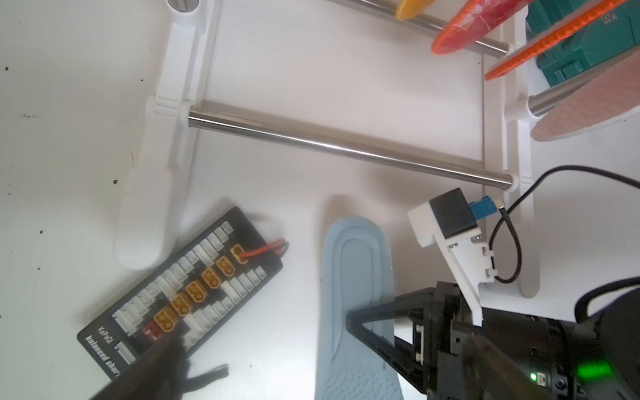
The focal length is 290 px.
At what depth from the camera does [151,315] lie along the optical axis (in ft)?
0.742

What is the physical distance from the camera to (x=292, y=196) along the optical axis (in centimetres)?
28.3

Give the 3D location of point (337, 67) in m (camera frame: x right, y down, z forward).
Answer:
(0.020, -0.139, 0.315)

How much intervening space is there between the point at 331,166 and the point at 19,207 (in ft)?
0.847

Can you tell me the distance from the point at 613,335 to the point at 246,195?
259 mm

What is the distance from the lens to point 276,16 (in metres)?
0.302

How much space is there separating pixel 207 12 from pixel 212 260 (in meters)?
0.205

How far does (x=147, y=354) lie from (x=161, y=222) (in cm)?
14.9

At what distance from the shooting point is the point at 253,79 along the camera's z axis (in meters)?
0.287

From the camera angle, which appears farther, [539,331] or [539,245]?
[539,245]

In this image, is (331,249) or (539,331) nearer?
(539,331)

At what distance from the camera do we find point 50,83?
24.0cm

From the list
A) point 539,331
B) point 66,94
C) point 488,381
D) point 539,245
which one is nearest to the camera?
point 488,381

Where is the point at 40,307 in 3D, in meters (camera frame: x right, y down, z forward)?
(-0.211, 0.075, 0.222)

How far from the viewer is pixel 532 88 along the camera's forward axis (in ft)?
1.303

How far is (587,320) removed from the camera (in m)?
0.169

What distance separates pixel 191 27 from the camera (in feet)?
0.767

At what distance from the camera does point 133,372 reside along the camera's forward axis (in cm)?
7.7

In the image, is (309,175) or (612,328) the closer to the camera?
(612,328)

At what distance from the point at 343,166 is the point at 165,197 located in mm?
168

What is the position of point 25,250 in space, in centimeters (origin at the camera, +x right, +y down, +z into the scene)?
(-22.4, 3.6, 22.3)

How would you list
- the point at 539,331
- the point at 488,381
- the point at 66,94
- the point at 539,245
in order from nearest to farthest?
the point at 488,381 < the point at 539,331 < the point at 66,94 < the point at 539,245

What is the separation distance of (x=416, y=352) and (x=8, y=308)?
30.7 cm
